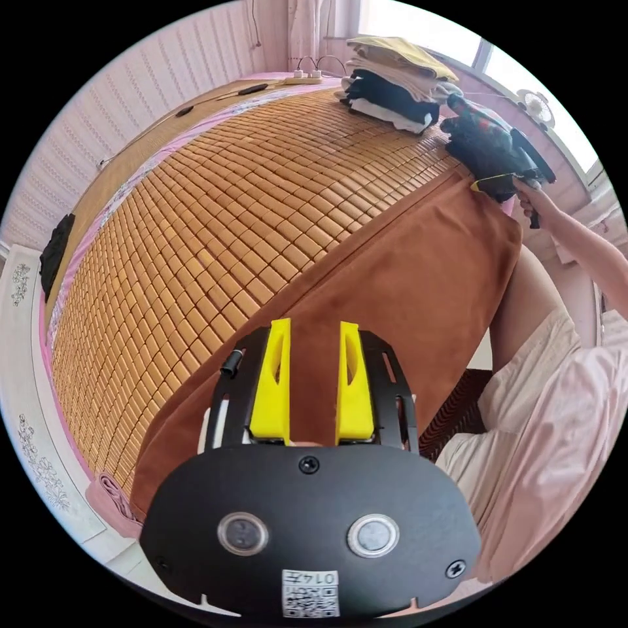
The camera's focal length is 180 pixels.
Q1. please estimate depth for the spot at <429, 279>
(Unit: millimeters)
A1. Approximately 263 mm.

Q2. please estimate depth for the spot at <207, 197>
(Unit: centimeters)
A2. 29.8 cm.

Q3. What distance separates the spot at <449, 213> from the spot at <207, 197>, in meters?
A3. approx 0.509 m

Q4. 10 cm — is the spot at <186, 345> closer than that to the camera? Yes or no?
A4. No.

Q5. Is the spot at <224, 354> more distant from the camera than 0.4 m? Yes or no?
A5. No.

